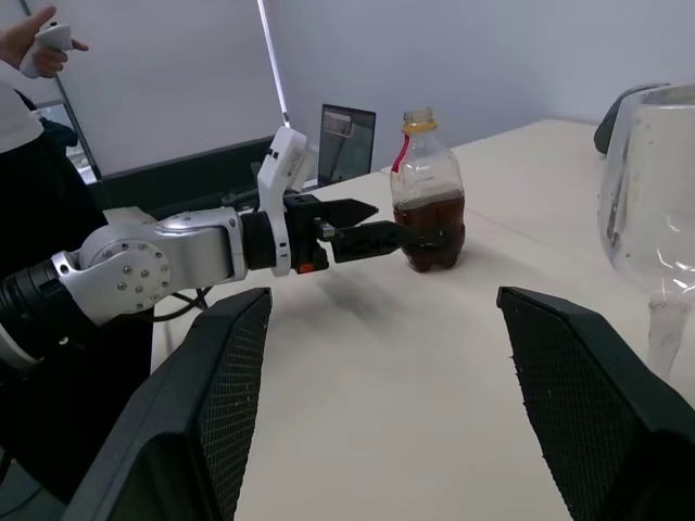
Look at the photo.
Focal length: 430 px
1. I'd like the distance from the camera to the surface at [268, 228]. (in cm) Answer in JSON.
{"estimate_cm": 33.7}
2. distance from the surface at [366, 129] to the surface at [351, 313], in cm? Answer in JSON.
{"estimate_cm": 59.2}
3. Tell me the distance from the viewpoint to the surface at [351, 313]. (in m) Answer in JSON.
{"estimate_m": 0.386}
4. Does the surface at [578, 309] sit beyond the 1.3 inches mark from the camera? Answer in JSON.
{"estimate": true}
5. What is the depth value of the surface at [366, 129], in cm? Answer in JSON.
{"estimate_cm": 88.2}
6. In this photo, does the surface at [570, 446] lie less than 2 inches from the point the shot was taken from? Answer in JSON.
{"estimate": false}
